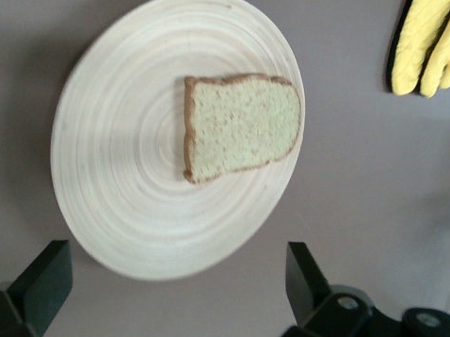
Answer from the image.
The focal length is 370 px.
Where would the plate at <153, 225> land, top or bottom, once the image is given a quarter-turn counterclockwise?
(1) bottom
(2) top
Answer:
(1)
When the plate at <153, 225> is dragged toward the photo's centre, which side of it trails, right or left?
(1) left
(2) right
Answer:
(1)
